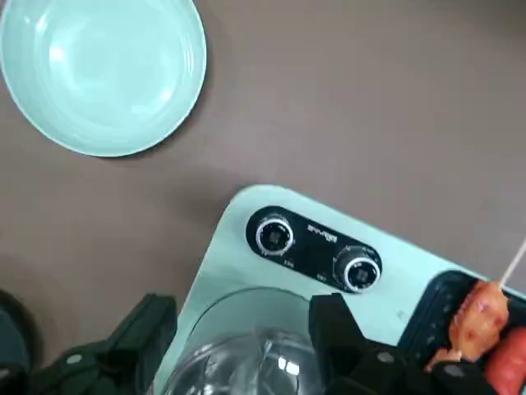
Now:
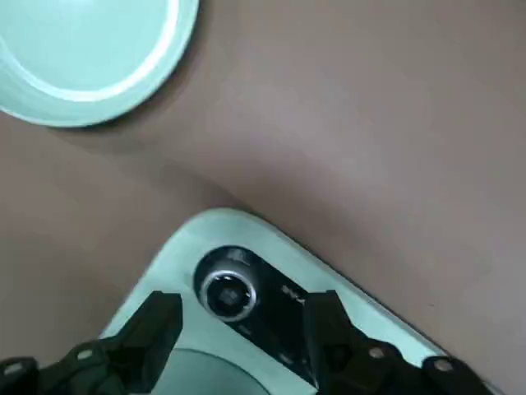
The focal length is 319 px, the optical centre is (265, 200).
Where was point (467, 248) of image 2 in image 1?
[429, 180]
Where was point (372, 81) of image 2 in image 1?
[338, 77]
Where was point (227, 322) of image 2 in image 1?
[276, 258]
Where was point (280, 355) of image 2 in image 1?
[317, 275]
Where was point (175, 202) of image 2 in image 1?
[215, 191]
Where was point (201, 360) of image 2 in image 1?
[263, 290]
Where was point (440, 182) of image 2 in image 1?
[400, 137]
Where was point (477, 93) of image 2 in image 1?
[410, 71]
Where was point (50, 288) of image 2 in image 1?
[131, 277]
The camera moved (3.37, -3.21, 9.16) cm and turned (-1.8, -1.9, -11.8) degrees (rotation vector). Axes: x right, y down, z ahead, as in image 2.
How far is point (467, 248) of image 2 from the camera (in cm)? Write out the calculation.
Match in image 1: (429, 180)
Lens distortion: small
Without the rotation = (429, 180) rotated by (1.8, 1.9, 11.8) degrees = (444, 205)
Shift in y = 205 - 248 = -43 px
Pixels from centre = 205 - 200 = 5 px
Depth = (focal length * move down - pixels from centre * move ahead) / shift = (319 * (-3.21) - 5 * 9.16) / (-43) = (-1023.99 - 45.8) / (-43) = -1069.79 / (-43) = 24.9 cm
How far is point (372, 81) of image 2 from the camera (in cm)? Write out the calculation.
Match in image 1: (338, 77)
Lens distortion: small
Without the rotation = (338, 77) rotated by (1.8, 1.9, 11.8) degrees = (375, 83)
Shift in x = 375 - 372 = 3 px, too small to triangulate
Depth by eye: about 23.8 cm
